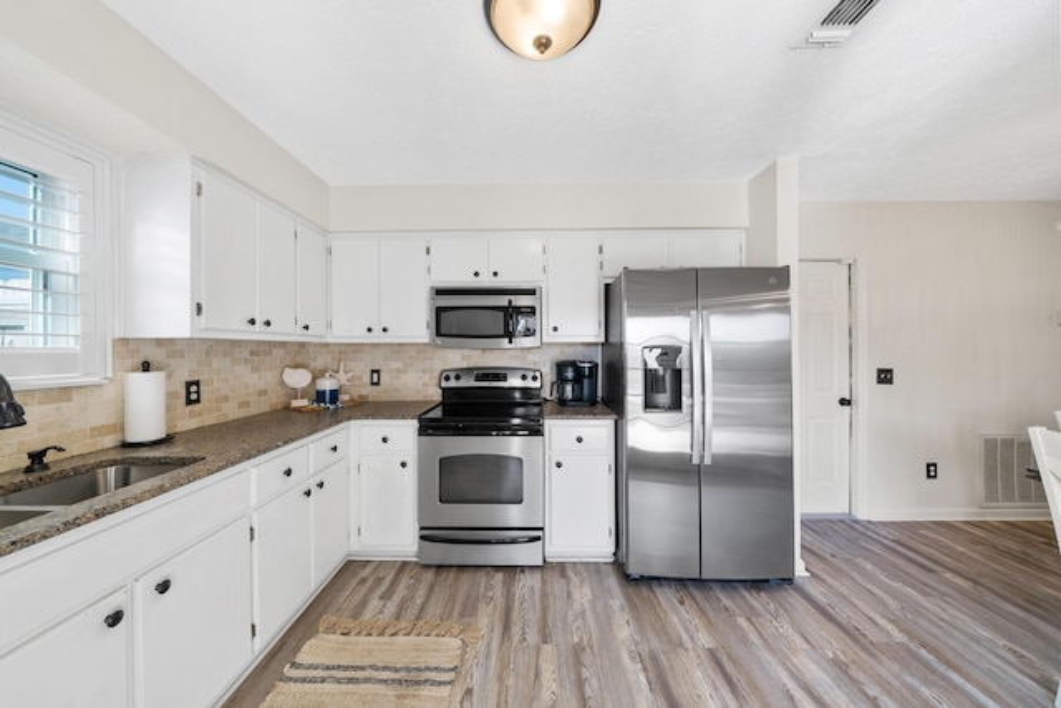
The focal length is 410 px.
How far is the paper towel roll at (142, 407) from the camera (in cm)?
175.0
